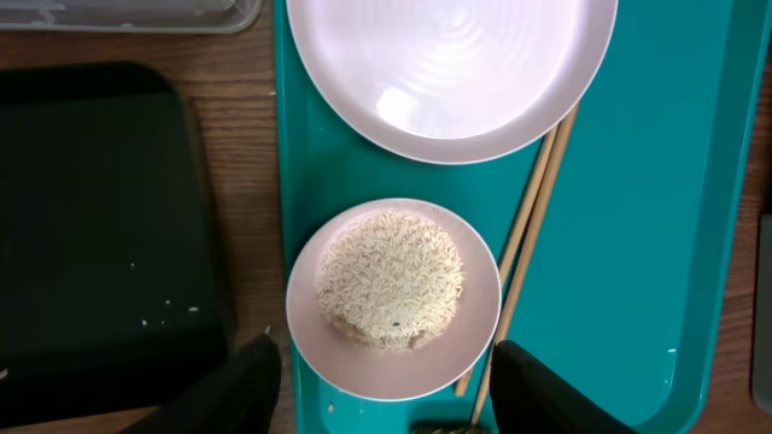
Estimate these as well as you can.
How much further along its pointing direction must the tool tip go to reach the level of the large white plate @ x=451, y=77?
Something like 18.1cm.

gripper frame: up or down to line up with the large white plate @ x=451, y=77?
It's up.

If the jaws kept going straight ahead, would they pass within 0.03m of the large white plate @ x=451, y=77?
No.

